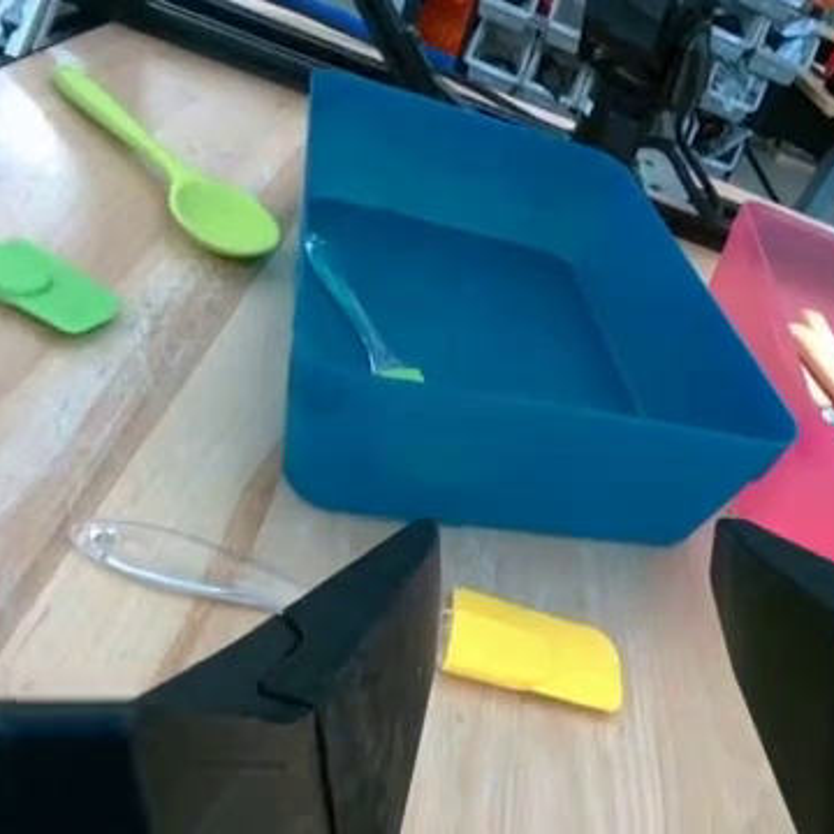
Input: How big is the gap between the gripper tips and the green spoon at pixel (179, 177)?
[A] 202 mm
[B] 550 mm
[C] 908 mm
[D] 333 mm
Output: D
